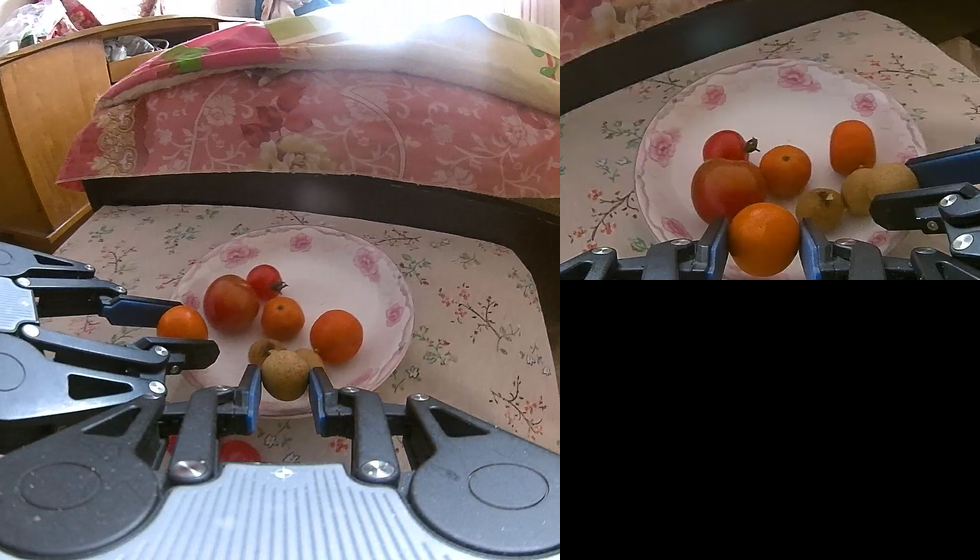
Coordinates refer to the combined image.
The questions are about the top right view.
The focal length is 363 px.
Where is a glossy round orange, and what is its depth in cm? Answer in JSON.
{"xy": [764, 238], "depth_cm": 13.1}
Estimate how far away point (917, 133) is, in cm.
22.1
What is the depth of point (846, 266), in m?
0.103
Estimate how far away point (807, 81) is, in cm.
27.9
